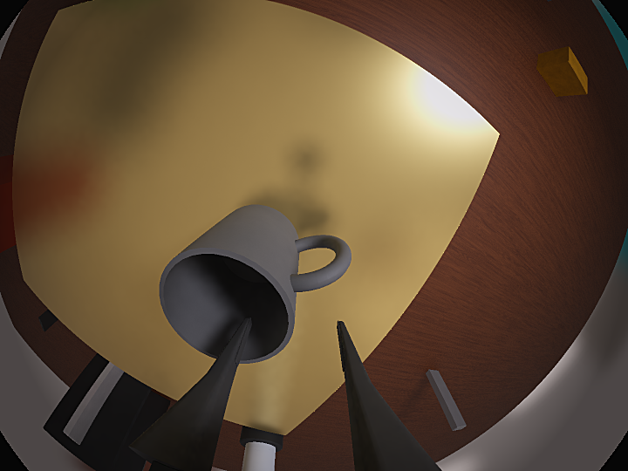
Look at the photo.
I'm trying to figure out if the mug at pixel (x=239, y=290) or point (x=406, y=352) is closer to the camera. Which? The mug at pixel (x=239, y=290)
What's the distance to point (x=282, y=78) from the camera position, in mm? 157 mm
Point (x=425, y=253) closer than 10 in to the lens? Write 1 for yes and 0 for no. 1
